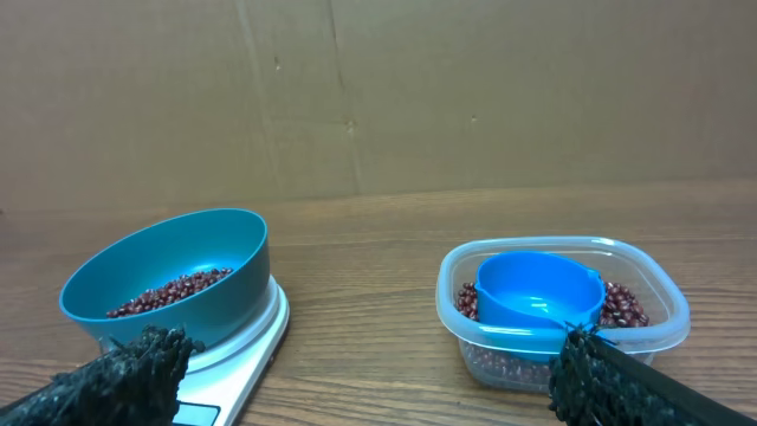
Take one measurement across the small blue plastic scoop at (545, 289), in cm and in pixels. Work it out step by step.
Actual span ≈ 8.7 cm
Endpoints: (476, 289), (605, 289)
Span in the image = 605 − 476 = 129 px
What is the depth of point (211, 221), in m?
0.405
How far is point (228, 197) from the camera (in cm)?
70.8
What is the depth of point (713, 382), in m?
0.265
